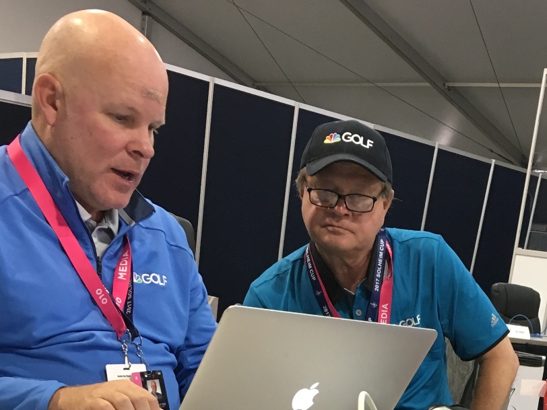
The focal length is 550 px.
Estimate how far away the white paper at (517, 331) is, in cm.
313.7
